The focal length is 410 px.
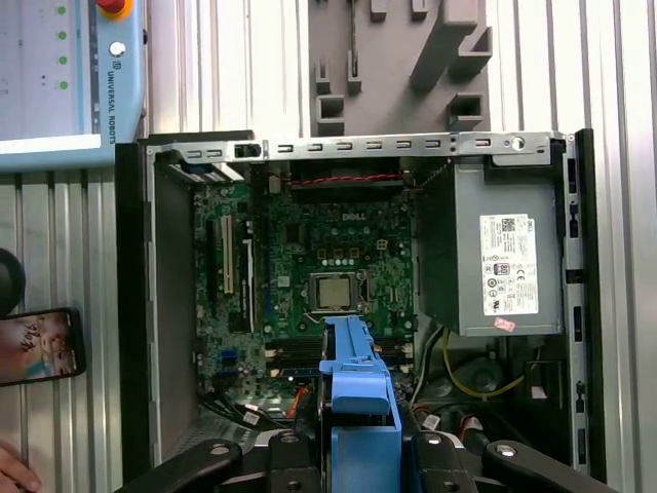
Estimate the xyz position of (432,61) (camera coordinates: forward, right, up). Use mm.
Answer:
(405, 105, 191)

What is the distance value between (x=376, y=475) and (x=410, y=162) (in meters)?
0.257

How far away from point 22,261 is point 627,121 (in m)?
0.730

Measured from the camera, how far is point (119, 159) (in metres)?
0.302

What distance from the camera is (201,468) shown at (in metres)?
0.099

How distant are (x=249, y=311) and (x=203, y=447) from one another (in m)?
0.279

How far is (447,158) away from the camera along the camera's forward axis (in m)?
0.315

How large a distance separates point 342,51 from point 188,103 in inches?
7.42

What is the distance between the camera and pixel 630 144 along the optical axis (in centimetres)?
47.0

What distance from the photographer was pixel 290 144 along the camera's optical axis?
30.2 centimetres

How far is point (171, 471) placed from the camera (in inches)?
3.83

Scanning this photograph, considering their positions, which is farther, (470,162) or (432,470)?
(470,162)

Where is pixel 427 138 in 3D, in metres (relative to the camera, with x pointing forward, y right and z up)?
(0.302, 0.074, 0.085)

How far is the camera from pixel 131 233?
0.993 feet

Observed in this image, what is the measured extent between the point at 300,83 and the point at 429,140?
231 millimetres

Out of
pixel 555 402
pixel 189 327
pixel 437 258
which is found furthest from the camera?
pixel 189 327

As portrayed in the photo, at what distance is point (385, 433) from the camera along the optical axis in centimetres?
12.4

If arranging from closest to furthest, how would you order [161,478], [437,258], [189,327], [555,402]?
1. [161,478]
2. [555,402]
3. [437,258]
4. [189,327]

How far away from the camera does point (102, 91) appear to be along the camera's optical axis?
0.434 meters

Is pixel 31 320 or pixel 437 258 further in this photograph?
pixel 31 320

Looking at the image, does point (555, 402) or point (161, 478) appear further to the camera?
point (555, 402)

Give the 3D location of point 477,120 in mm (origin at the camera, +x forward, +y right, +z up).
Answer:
(430, 160, 139)

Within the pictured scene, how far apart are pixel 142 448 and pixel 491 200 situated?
1.062 ft
